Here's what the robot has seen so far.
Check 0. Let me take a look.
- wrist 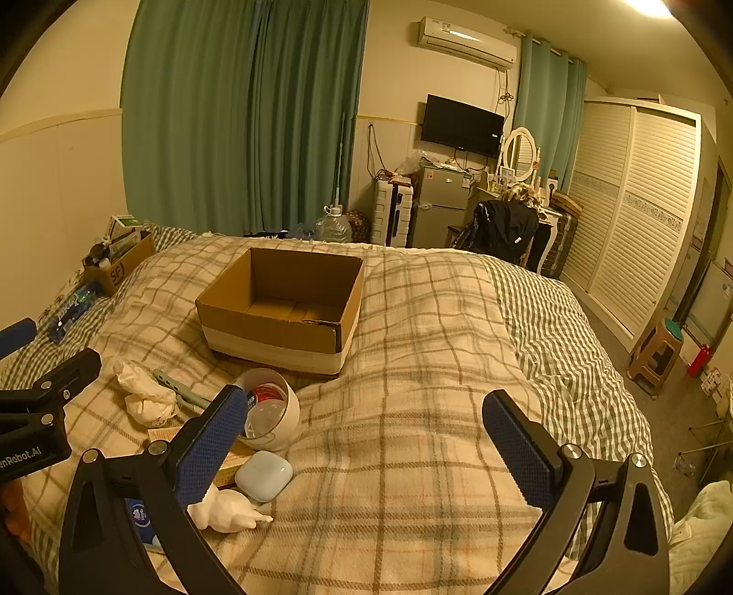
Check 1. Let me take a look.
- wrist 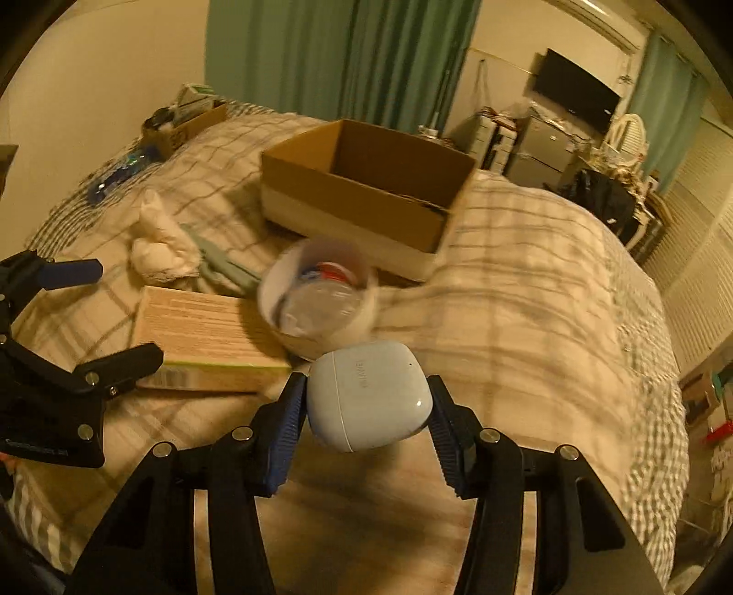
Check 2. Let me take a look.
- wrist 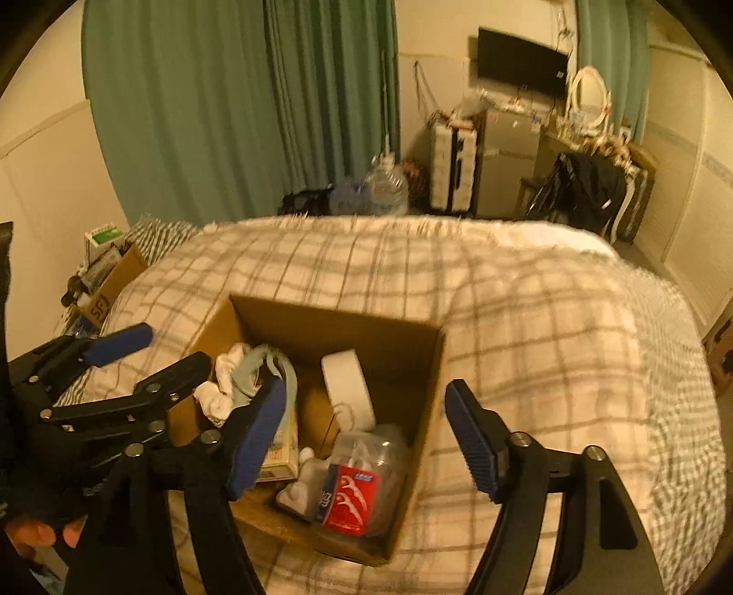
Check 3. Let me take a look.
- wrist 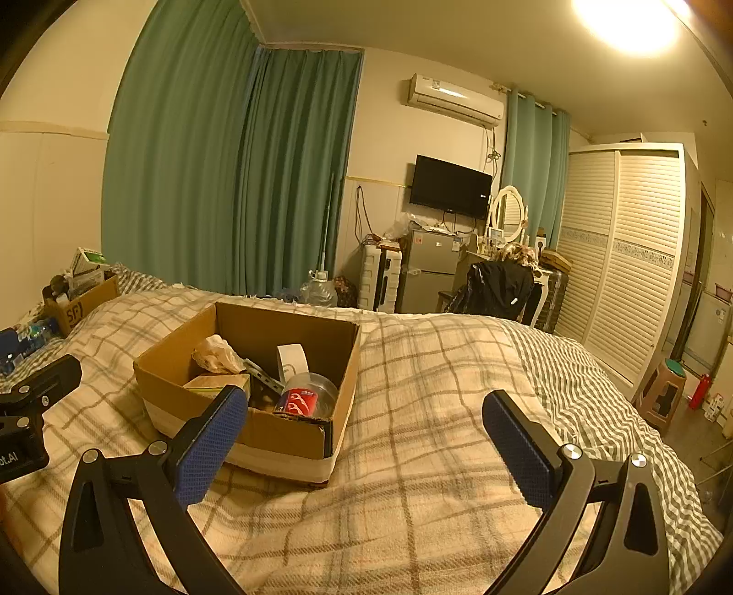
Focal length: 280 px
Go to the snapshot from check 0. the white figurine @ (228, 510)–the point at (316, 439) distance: 107 mm
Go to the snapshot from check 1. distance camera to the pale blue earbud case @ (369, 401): 95 mm
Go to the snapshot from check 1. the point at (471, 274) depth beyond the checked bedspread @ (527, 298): 76 mm
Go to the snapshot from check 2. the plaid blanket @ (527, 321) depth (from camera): 273 mm
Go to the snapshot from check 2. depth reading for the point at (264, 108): 1521 mm
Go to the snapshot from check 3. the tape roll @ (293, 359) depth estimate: 318 mm
